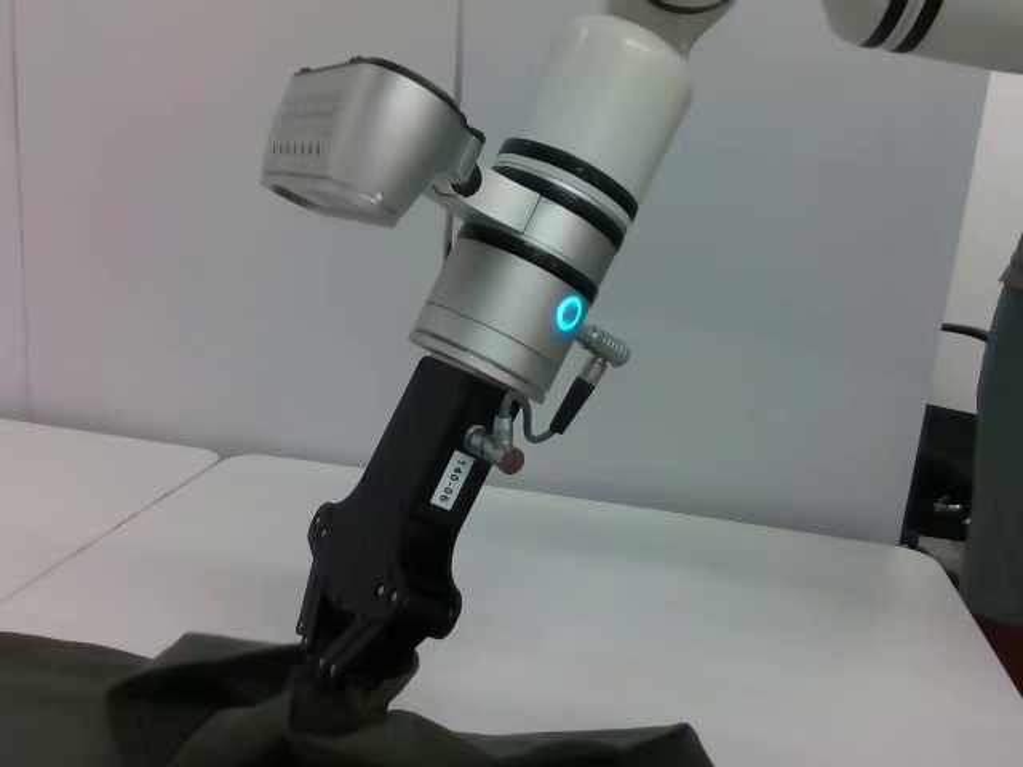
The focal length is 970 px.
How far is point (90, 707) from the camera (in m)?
0.47
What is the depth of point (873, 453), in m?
0.78
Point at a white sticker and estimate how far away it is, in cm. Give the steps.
Pixel: (448, 475)
Endpoints: (439, 507), (465, 454)
Span in the image = sqrt((465 - 439)^2 + (507 - 454)^2) = 59 px
Physical span: about 2.3 cm
Depth = focal length * physical span / span in the image = 970 * 2.3 / 59 = 37.8 cm
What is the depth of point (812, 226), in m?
0.74
